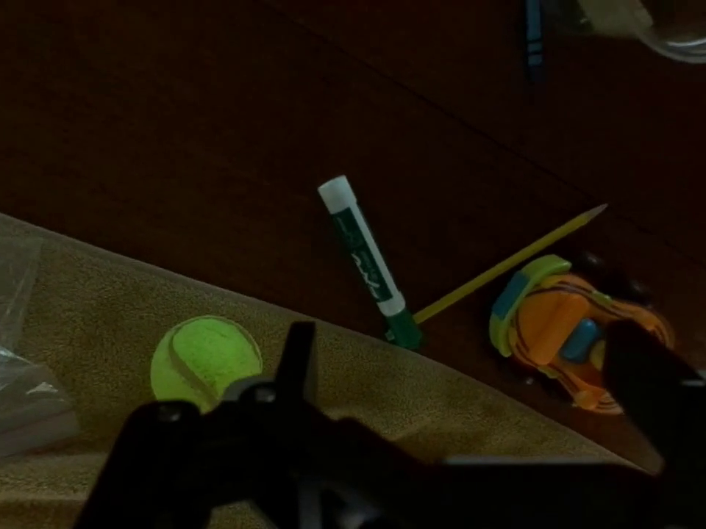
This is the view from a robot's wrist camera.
Prompt: If you stretched a string from the spot at pixel (1, 33) straight to the spot at pixel (655, 266), how long would it be? Round it.
Response: approximately 17 inches

Prompt: Can you measure the spot at pixel (348, 51) to the green cap at (406, 330)? Round it.
Response: approximately 7 inches

Prompt: Can you see the yellow pencil?
Response: yes

Prompt: Camera distance of the spot at pixel (195, 228)? Round it.
Response: approximately 13 inches

Prompt: Where in the image do you see an orange toy truck, and how far from the camera (in inches)?
Response: (552, 322), 13 inches

